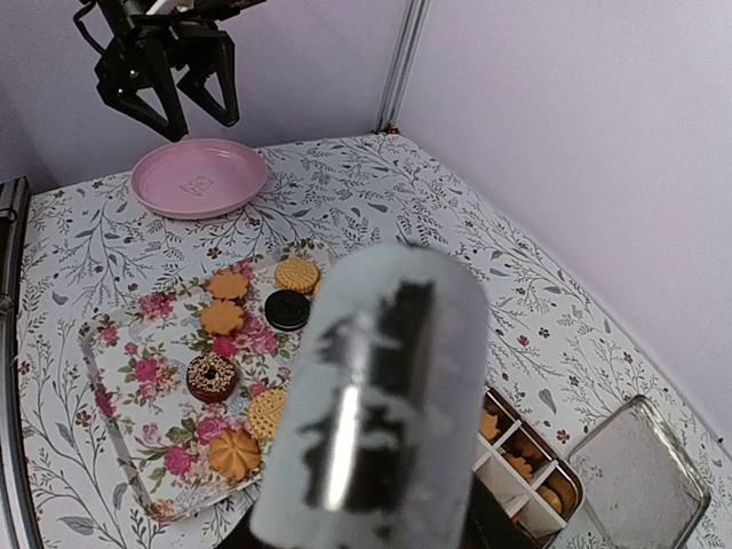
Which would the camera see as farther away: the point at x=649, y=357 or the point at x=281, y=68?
point at x=281, y=68
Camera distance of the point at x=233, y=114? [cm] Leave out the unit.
30.7
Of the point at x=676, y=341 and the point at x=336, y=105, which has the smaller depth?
point at x=676, y=341
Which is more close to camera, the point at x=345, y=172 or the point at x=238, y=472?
point at x=238, y=472
